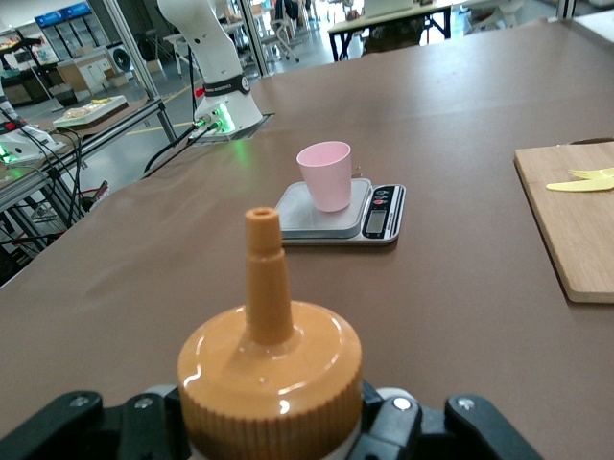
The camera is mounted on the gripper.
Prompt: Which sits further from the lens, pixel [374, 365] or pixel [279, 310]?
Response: pixel [374, 365]

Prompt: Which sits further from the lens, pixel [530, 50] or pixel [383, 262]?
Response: pixel [530, 50]

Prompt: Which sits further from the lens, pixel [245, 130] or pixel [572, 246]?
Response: pixel [245, 130]

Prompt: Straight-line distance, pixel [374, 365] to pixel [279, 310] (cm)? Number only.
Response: 30.0

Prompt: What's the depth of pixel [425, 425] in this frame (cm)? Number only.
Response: 10.2

